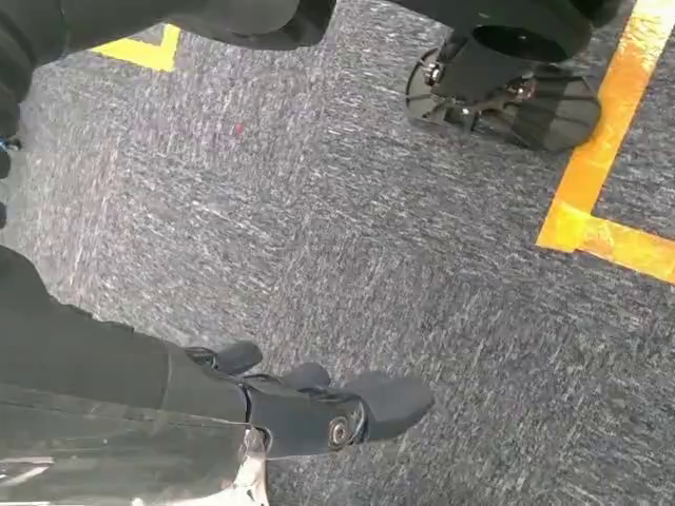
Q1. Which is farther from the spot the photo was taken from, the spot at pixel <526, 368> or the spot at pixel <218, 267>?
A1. The spot at pixel <218, 267>.

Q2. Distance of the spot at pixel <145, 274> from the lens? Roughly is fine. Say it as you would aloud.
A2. Eight hundred eighty-five millimetres.

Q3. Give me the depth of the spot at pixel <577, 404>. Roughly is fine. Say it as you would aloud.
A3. Five hundred seventy millimetres.

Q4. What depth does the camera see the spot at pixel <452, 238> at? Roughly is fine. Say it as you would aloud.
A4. Six hundred seventeen millimetres.

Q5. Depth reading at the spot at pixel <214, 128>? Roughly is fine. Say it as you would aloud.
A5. Seven hundred seventy-four millimetres.

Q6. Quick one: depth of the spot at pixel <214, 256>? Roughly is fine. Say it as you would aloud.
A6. Seven hundred ninety-two millimetres.

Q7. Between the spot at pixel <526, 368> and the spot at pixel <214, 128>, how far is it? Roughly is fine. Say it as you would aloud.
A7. Six hundred seven millimetres.

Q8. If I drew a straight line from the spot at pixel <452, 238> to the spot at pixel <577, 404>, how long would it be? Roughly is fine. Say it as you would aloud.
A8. Two hundred fifty-two millimetres.

